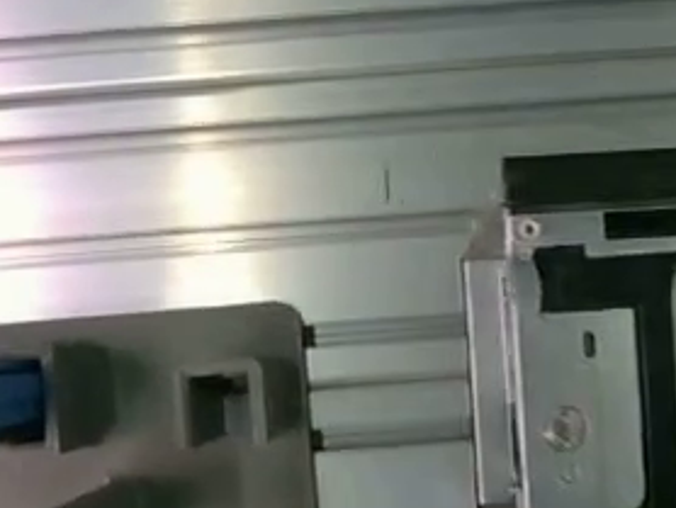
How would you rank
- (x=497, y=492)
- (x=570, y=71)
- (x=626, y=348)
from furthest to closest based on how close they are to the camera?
(x=570, y=71) → (x=497, y=492) → (x=626, y=348)

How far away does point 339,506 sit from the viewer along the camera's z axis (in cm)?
36.6

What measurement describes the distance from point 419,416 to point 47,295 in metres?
0.15

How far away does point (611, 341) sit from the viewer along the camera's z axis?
19.6 centimetres

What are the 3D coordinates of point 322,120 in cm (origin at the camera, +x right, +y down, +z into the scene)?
(-0.6, -5.2, 37.9)

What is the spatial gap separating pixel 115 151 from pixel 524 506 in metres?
0.24

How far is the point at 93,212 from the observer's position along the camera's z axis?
383mm

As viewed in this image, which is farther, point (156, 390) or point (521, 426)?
point (156, 390)

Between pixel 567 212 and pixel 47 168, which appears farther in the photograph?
pixel 47 168

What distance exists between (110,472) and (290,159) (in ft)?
0.45

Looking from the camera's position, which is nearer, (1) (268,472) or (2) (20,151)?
(1) (268,472)

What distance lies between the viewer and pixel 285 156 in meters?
0.38

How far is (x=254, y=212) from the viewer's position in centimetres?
37.8

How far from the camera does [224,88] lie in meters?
0.38

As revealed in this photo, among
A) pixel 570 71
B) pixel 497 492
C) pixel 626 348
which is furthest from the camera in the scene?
pixel 570 71

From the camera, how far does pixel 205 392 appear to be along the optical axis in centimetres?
34.2

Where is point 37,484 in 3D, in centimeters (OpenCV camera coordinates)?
(-11.1, 8.6, 36.7)

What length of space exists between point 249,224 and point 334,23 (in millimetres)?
85

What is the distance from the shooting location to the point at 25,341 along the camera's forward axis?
376mm

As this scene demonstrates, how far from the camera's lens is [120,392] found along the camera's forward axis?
1.211 ft

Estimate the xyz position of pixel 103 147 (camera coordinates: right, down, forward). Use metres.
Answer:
(-0.090, -0.041, 0.385)

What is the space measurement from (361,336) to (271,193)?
6.5cm

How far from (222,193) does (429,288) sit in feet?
0.29
